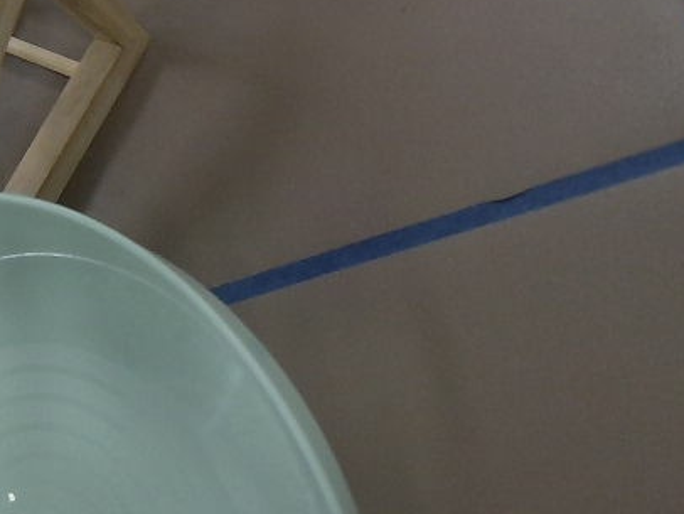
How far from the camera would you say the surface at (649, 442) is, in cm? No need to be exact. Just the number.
28
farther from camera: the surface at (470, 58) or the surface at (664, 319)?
surface at (470, 58)
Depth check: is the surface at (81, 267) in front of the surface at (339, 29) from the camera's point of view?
Yes.
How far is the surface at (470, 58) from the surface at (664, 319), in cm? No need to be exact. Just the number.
13
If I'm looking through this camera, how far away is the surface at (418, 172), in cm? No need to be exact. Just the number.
33
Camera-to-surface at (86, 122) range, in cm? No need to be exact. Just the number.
38
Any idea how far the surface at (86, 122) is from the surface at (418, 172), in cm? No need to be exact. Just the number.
17
